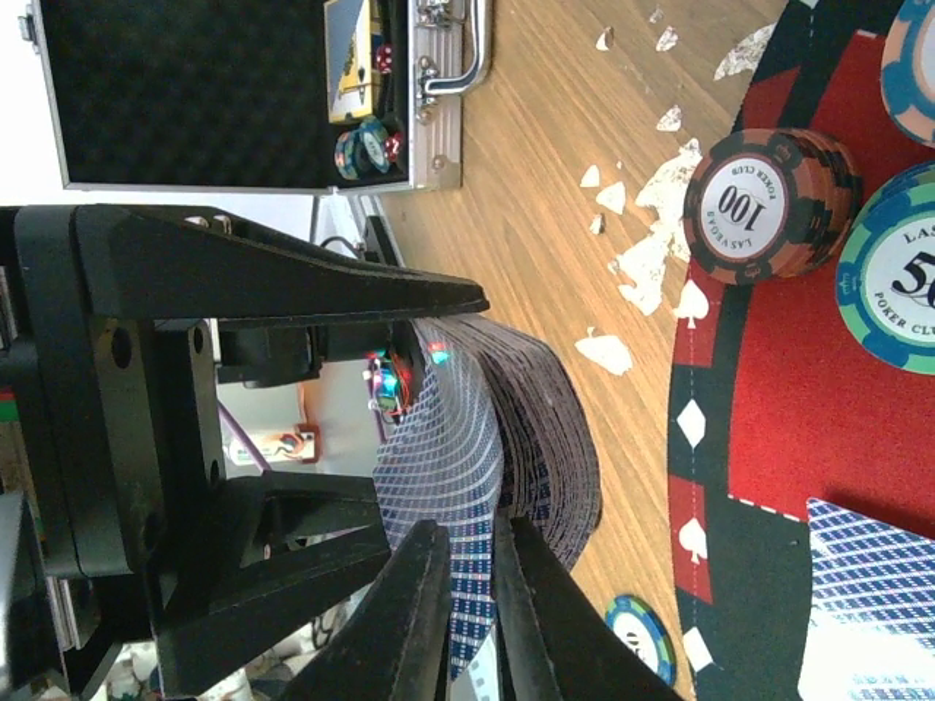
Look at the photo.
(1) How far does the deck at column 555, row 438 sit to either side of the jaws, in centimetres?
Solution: right: 1.5 centimetres
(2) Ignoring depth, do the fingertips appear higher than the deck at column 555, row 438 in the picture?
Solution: no
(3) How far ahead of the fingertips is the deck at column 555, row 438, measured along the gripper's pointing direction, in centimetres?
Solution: 1.5 centimetres
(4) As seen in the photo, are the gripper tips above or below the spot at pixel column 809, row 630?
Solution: above
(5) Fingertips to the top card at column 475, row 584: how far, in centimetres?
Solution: 1.1 centimetres
